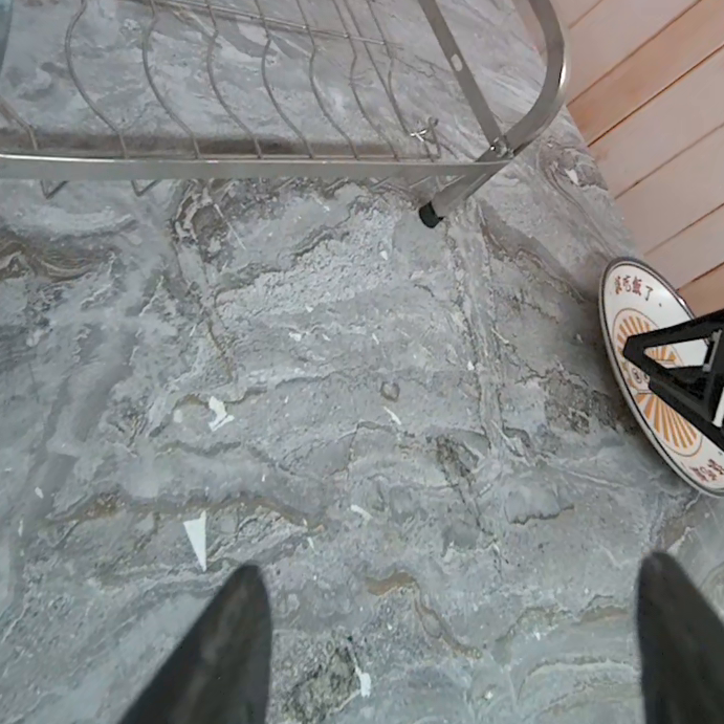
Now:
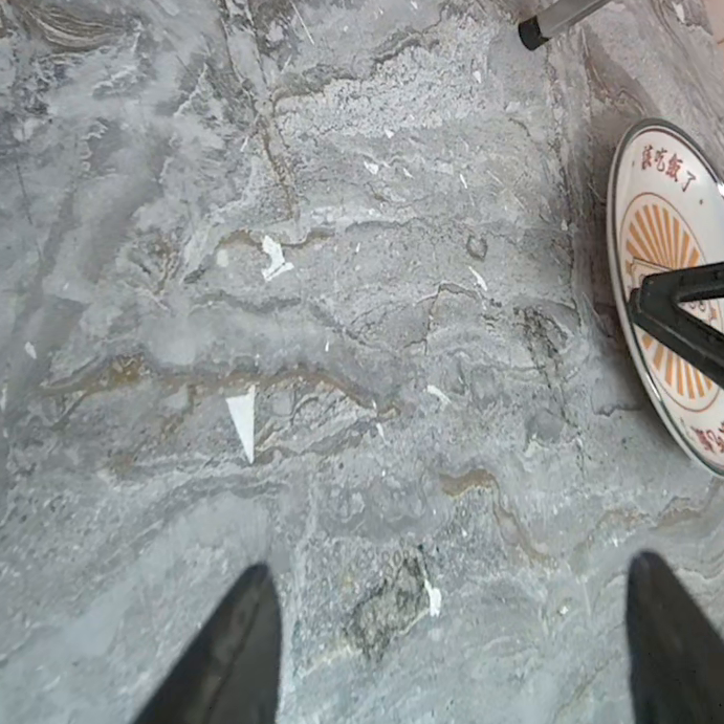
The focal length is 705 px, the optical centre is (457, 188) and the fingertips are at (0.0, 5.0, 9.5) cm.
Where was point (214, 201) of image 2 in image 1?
[170, 374]
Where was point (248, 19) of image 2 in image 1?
[194, 238]
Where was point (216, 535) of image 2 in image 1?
[178, 627]
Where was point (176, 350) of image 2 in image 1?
[144, 487]
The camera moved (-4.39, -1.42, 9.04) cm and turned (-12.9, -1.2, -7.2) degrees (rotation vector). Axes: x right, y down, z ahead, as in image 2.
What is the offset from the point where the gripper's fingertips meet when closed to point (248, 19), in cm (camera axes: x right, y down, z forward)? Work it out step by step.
Same point in image 1: (194, 238)
Lens distortion: small
With the camera's turn undone = (194, 238) rotated by (12.9, 1.2, 7.2) degrees = (213, 46)
Disparity in x = 213 - 248 = -35 px
Pixels from centre = 213 - 457 = -244 px
Depth = (focal length * move right - pixels from centre * move ahead) / disparity = (705 * (-4.39) - (-244) * 9.04) / (-35) = (-3094.95 - (-2205.76)) / (-35) = -889.19 / (-35) = 25.4 cm
Right of the camera ~ -7.5 cm
Down from the camera ~ -5.7 cm
From the fingertips = (right, down, depth) - fingertips = (-7.5, -5.7, 25.4) - (0.0, 5.0, 9.5) = (-7.5, -10.7, 15.9) cm
Is that point where the fingertips would close? no
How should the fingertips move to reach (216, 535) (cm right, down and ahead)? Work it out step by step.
Same point in image 1: (178, 627)
Lens distortion: small, but non-square pixels can throw off triangulation
Estimated depth ~ 19.3 cm
Right of the camera ~ -6.6 cm
Down from the camera ~ 8.9 cm
From the fingertips = (right, down, depth) - fingertips = (-6.6, 8.9, 19.3) - (0.0, 5.0, 9.5) = (-6.6, 3.9, 9.8) cm
Is that point where the fingertips would close? no
